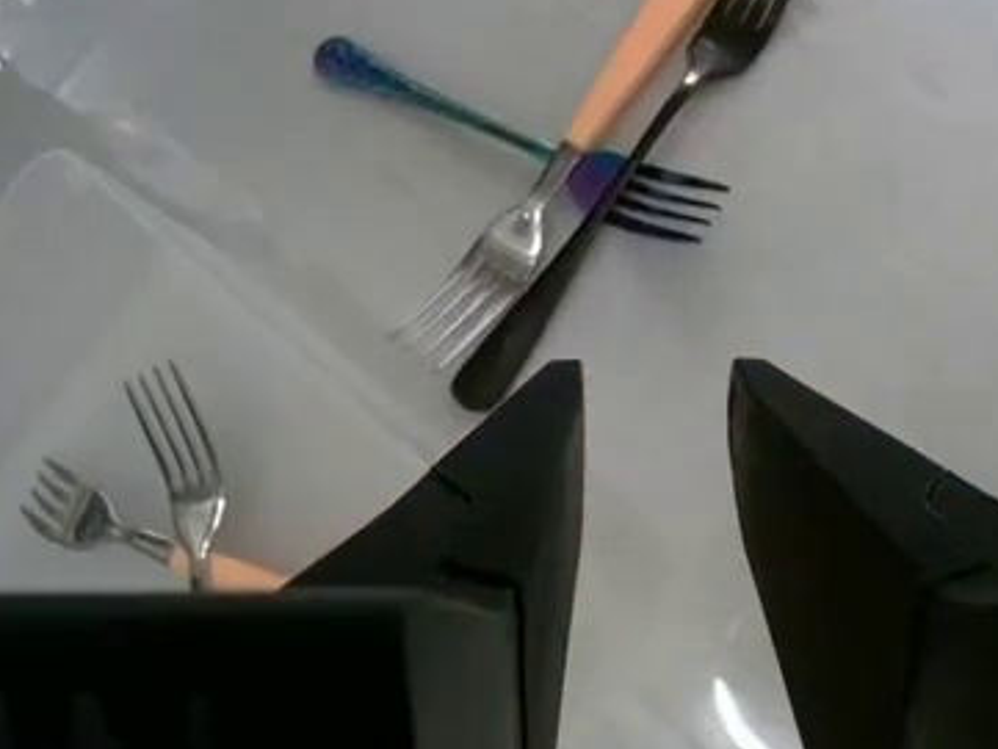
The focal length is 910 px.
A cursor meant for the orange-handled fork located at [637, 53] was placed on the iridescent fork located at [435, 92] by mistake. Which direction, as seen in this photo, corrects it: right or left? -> Right.
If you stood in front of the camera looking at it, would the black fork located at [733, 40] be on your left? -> Yes.
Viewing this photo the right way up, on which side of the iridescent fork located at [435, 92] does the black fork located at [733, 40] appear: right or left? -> Right.
